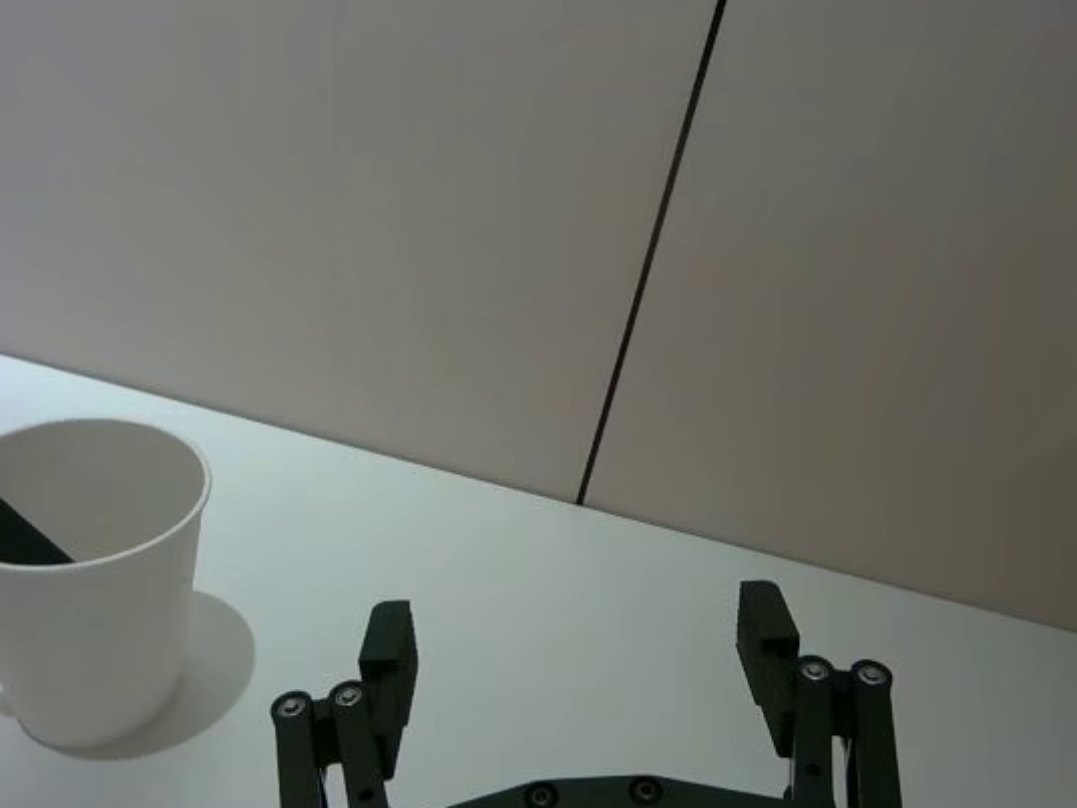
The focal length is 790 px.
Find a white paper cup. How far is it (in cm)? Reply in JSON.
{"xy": [83, 638], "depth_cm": 27.1}
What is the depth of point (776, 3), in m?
0.359
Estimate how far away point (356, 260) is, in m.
0.455
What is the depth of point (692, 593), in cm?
46.7
